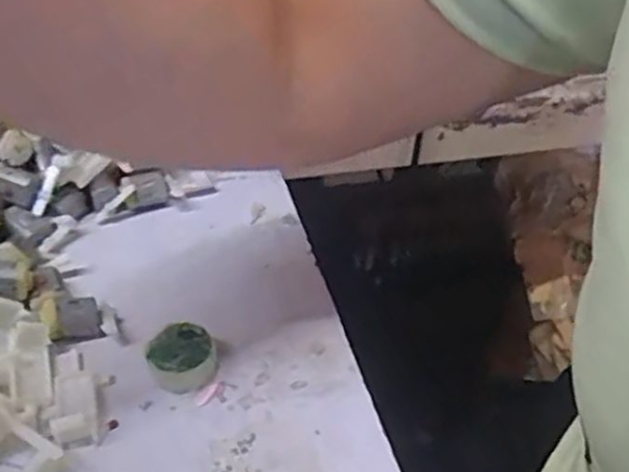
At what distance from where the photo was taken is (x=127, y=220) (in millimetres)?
461

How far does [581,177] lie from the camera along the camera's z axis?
791mm

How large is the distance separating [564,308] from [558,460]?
43.7 cm

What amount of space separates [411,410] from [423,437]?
0.139 feet

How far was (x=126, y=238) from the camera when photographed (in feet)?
1.486

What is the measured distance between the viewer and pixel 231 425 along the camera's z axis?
34.5cm

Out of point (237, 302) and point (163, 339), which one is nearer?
point (163, 339)

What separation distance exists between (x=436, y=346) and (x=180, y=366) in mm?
775

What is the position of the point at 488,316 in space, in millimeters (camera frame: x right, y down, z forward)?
(256, 119, 1079)

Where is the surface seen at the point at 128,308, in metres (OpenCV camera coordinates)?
(-0.099, 0.039, 0.401)

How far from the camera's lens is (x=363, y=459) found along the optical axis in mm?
328

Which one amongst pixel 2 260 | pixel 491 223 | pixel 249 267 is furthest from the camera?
pixel 491 223

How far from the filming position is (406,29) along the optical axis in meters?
0.275

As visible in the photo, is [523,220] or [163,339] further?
[523,220]

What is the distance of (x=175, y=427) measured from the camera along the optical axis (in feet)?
1.123

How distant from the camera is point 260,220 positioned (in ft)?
1.519

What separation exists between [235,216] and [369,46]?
0.204 meters

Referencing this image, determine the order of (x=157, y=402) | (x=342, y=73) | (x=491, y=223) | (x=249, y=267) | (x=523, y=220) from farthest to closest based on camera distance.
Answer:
(x=491, y=223), (x=523, y=220), (x=249, y=267), (x=157, y=402), (x=342, y=73)

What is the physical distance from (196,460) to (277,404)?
48 millimetres

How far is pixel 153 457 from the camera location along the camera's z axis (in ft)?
1.082

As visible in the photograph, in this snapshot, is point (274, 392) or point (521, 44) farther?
point (274, 392)

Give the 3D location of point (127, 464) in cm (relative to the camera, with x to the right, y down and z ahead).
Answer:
(-8.3, 10.2, 32.7)

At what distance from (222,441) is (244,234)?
0.153 metres
